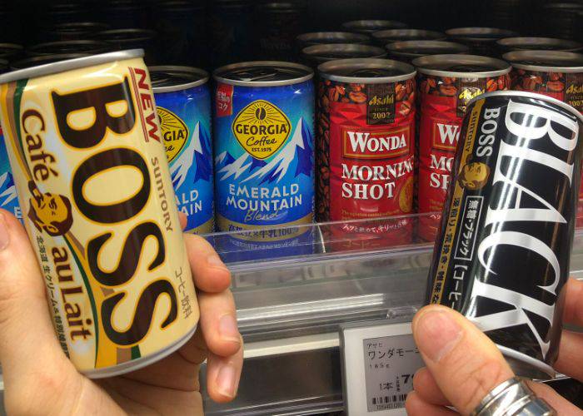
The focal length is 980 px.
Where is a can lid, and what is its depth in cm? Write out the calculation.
Position in the image: (461, 66)
Edge pixels: (413, 64), (511, 67)
Apparent size = √((511 - 413)² + (67 - 64)²) = 98 px
Real size ≈ 5.6 cm
Depth = focal length × real size / apparent size = 980 × 5.6 / 98 = 56.0 cm
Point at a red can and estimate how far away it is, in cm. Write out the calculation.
Position in the image: (366, 142)
Edge pixels: (363, 59), (366, 230)
Apparent size = √((366 - 363)² + (230 - 59)²) = 171 px
Real size ≈ 9.0 cm
Depth = focal length × real size / apparent size = 980 × 9.0 / 171 = 51.6 cm
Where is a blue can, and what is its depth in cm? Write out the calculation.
Position in the image: (264, 150)
Edge pixels: (262, 61), (267, 246)
Apparent size = √((267 - 262)² + (246 - 61)²) = 185 px
Real size ≈ 9.5 cm
Depth = focal length × real size / apparent size = 980 × 9.5 / 185 = 50.3 cm
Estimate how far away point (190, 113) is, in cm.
49.1
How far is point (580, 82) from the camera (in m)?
0.52
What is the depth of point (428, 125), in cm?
52.0
